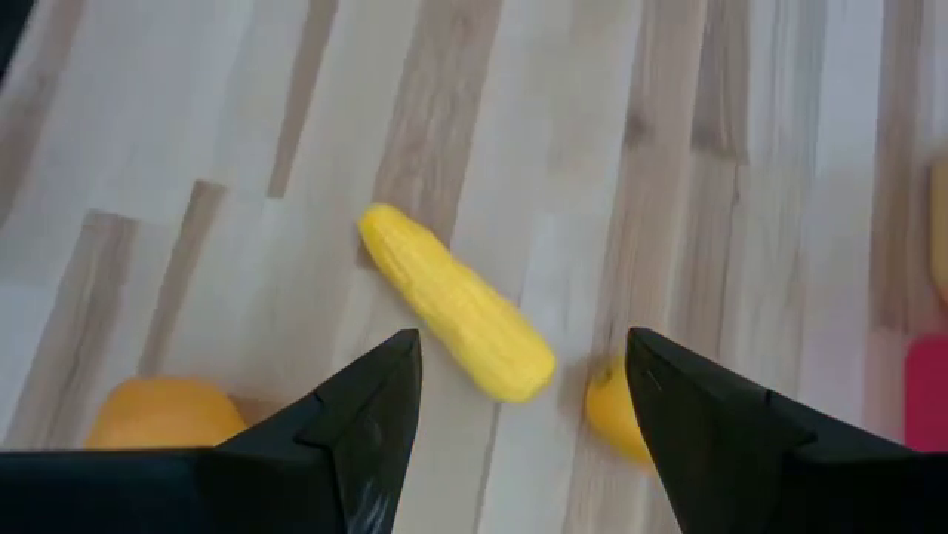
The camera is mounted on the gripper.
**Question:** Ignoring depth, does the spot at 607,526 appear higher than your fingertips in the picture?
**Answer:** No.

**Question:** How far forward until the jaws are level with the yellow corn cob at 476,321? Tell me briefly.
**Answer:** 0.102 metres forward.

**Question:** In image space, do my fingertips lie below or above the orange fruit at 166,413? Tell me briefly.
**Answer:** The fingertips appear above the orange fruit at 166,413 in the image.

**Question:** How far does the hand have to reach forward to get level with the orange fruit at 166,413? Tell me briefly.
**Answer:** Approximately 0.056 metres.

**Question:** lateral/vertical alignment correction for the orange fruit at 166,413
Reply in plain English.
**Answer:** Needs 0.132 metres to the left and 0.060 metres down to point at the orange fruit at 166,413.

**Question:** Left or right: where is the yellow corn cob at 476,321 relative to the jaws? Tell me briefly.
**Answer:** Confirmed: left.

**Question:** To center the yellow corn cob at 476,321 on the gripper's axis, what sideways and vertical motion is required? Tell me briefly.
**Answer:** Move 0.013 metres to the left and 0.044 metres down.

